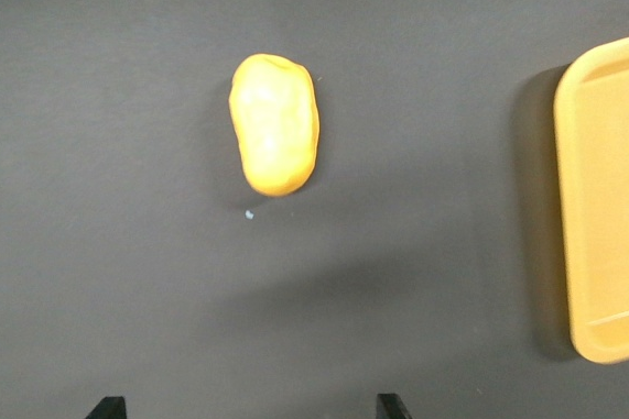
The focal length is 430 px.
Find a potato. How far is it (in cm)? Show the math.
Pixel: (274, 124)
Edge pixels: (264, 53), (287, 193)
Span in the image = √((287 − 264)² + (193 − 53)²) = 142 px
Physical span ≈ 9.3 cm
Depth = focal length × physical span / span in the image = 430 × 9.3 / 142 = 28.2 cm
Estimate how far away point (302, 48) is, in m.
0.308
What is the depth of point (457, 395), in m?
0.394
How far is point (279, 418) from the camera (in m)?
0.383
